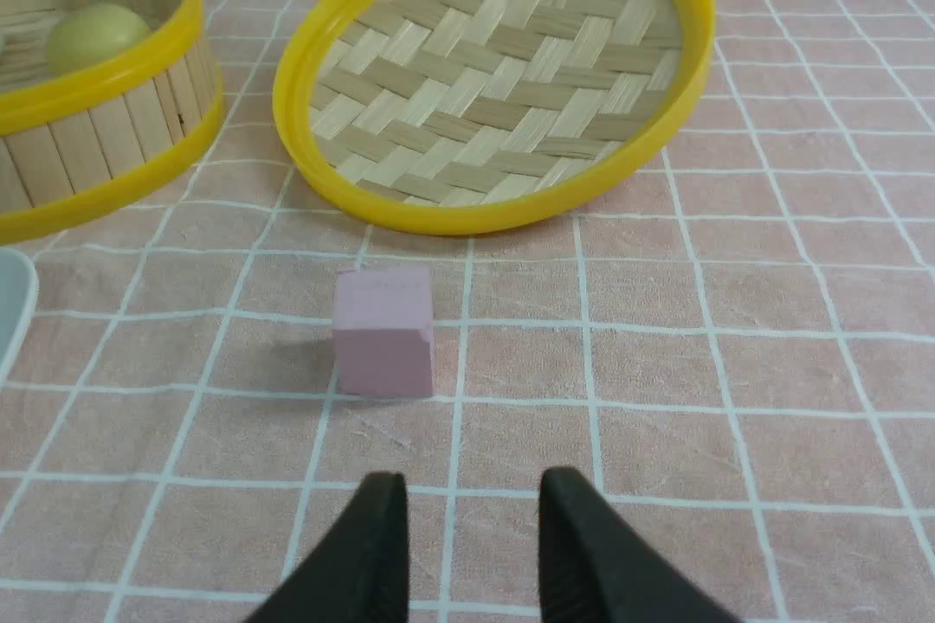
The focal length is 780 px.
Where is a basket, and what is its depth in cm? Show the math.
Location: (470, 111)
Edges: (274, 117), (686, 117)
Size in the image = 686 - 274 = 412 px
True size ≈ 21.0 cm
Depth = focal length × true size / size in the image = 780 × 21.0 / 412 = 39.8 cm
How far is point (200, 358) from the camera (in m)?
0.317
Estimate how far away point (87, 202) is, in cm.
38.6
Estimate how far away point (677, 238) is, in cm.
36.3
